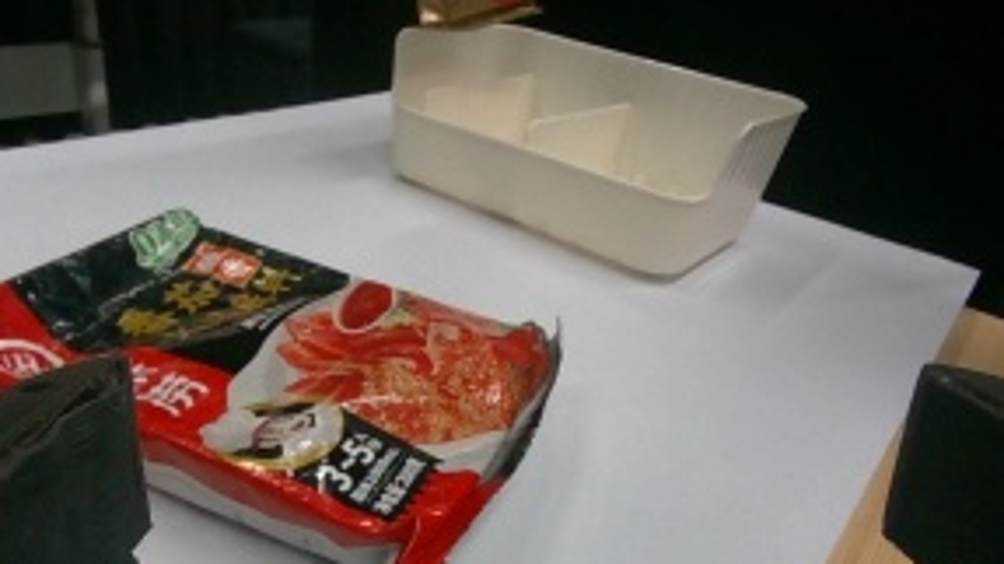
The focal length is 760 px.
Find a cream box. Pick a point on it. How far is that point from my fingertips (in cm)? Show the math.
Where the fingertips would meet: pixel (509, 412), depth: about 11.4 cm
Cream box: pixel (683, 222), depth: about 40.5 cm
Ahead = object depth - fingertip depth = 40.5 - 11.4 = 29.1 cm
Right of the fingertips: about 11.8 cm
Down from the fingertips: about -8.2 cm
Total distance = sqrt(ahead^2 + right^2 + down^2) = sqrt(29.1^2 + 11.8^2 + (-8.2)^2) = 32.5 cm
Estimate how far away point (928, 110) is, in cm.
67.1
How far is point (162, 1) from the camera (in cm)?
228.9
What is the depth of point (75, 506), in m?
0.073
